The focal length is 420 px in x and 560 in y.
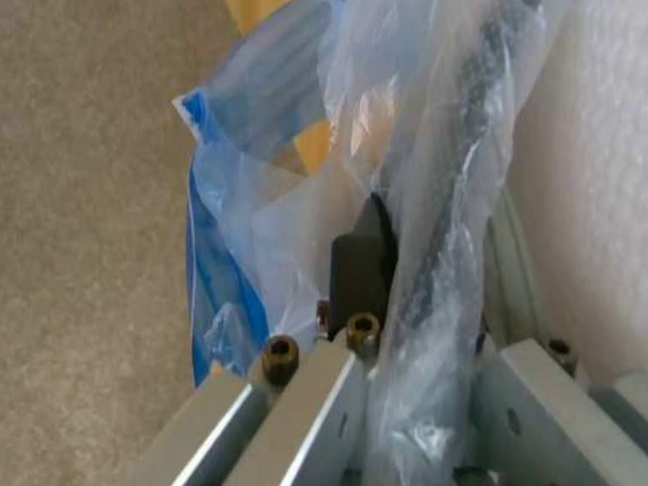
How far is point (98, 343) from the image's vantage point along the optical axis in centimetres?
43.4

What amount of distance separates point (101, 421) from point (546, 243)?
1.417 feet

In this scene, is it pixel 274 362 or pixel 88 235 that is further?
pixel 88 235

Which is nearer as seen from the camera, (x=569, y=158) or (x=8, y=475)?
(x=569, y=158)

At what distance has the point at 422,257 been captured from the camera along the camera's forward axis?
0.316 feet

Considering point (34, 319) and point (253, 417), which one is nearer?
point (253, 417)

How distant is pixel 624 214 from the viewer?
0.293 feet

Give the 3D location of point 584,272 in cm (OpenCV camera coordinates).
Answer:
(6.5, 0.6, 10.0)

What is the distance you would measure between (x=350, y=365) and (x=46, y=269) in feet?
1.54

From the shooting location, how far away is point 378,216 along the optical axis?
0.409ft

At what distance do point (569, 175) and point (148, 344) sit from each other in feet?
1.38

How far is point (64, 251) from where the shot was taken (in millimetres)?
456

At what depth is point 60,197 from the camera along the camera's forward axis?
47.1 centimetres

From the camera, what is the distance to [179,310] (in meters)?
0.45

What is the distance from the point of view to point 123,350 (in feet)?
1.42

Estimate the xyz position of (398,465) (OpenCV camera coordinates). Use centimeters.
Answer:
(1.6, 3.6, 8.9)

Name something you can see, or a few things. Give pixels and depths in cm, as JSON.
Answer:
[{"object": "floor", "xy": [50, 176], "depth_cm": 47.6}, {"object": "trash bin", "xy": [444, 176], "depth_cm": 9.7}]

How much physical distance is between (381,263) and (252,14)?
416mm
